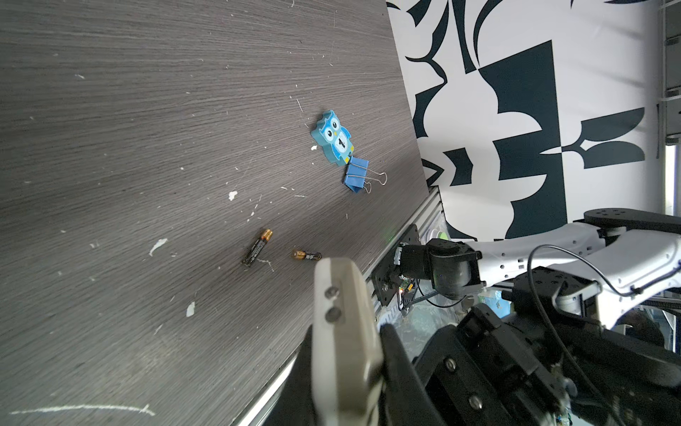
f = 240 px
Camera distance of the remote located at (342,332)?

6.5 cm

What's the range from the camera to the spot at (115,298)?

17.8 cm

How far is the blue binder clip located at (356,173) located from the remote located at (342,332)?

33.8 cm

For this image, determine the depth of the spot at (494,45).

53.0 cm

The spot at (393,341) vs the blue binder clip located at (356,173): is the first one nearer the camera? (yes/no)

yes

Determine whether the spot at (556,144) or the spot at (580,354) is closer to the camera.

the spot at (580,354)

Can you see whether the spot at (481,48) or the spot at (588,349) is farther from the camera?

the spot at (481,48)

